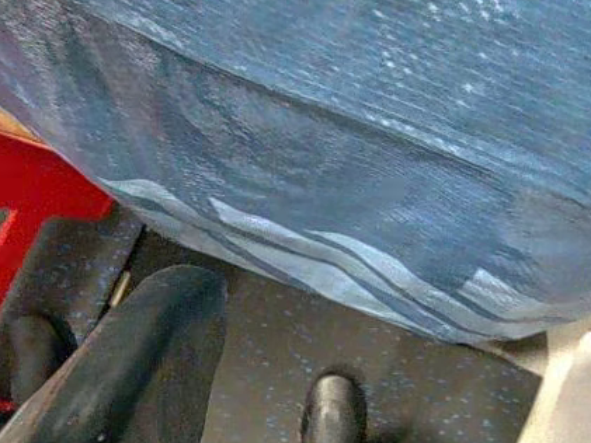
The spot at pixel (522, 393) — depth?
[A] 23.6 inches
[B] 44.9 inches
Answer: [A] 23.6 inches
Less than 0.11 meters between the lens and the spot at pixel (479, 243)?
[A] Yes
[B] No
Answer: [B] No
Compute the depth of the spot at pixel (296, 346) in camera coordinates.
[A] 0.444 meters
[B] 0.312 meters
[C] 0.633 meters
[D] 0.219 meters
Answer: [C] 0.633 meters
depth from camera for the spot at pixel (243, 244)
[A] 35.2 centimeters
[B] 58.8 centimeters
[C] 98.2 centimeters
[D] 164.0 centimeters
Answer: [A] 35.2 centimeters
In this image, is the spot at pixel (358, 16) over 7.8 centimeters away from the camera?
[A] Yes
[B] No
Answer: [A] Yes
